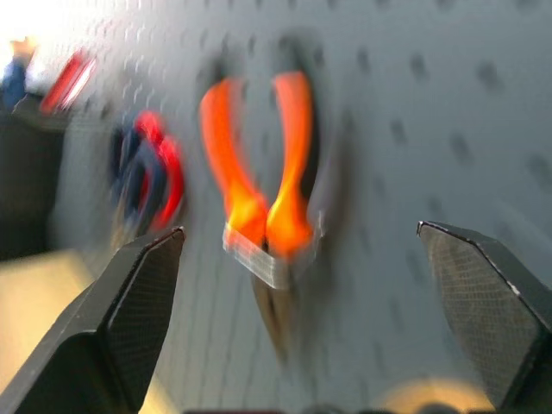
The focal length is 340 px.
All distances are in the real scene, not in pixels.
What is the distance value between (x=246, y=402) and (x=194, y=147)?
0.171 metres

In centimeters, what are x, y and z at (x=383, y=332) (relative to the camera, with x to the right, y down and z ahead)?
(4.7, 5.2, 14.1)

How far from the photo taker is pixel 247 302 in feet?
0.679

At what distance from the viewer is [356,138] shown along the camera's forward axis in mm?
135

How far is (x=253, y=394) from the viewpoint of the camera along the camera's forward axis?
21.5 cm

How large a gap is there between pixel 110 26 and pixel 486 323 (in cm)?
33.4

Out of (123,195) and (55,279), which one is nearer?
(123,195)

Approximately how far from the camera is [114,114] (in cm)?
30.4

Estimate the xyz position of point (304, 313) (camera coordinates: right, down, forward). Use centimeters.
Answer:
(1.7, 5.3, 17.1)

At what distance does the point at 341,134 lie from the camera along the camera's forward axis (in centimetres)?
14.0

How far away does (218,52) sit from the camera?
19.0cm

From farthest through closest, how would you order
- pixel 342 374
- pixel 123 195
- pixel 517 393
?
pixel 123 195 > pixel 342 374 > pixel 517 393

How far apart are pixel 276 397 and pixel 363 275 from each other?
0.106m

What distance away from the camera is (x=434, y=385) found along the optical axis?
0.129 metres

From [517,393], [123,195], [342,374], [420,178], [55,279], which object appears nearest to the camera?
[517,393]

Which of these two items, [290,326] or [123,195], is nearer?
[290,326]

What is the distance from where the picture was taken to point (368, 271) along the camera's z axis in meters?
0.142

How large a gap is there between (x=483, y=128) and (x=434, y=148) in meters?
0.016

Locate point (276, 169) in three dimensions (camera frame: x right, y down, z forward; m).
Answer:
(0.003, -0.019, 0.169)

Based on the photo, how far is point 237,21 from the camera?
17.6cm

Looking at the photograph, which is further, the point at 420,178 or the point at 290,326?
the point at 290,326

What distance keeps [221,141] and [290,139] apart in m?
0.047
